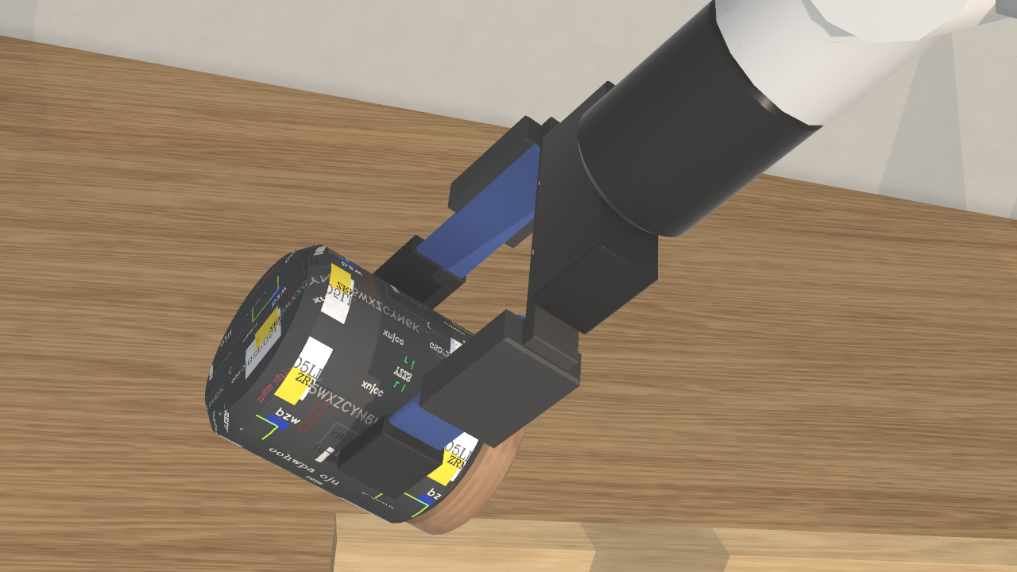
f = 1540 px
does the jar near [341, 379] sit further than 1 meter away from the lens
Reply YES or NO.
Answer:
NO
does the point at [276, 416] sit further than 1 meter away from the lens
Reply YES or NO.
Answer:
NO
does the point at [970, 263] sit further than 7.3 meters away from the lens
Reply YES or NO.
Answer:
NO
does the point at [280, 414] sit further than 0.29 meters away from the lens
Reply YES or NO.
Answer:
YES
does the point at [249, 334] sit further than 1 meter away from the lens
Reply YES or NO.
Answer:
NO
